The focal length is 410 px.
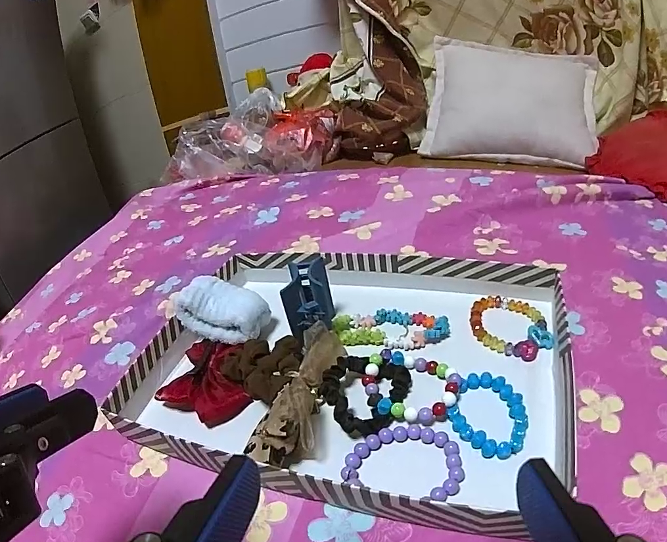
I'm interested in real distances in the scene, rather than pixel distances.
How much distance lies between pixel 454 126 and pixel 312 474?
2.714ft

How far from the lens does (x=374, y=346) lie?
1.042ft

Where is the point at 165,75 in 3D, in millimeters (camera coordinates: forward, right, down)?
(1291, -633, -755)

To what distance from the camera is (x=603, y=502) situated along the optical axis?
0.533 ft

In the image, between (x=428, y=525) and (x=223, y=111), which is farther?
(x=223, y=111)

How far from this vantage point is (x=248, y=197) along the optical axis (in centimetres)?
74.1

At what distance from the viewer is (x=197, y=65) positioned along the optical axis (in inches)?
48.78

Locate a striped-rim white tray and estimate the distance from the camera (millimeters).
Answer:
[403,507], 171 millimeters

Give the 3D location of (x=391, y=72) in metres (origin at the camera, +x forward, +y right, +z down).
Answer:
(0.907, 0.126, -0.499)

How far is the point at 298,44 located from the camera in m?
1.11

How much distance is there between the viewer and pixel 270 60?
1167 mm

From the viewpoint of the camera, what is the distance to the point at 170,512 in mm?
220

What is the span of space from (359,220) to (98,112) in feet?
5.35

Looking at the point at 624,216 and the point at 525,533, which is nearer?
the point at 525,533

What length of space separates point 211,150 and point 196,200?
0.21 m

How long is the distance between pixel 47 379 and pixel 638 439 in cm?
58.9

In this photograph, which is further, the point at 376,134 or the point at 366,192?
the point at 376,134

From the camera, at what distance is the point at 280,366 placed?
11.04 inches
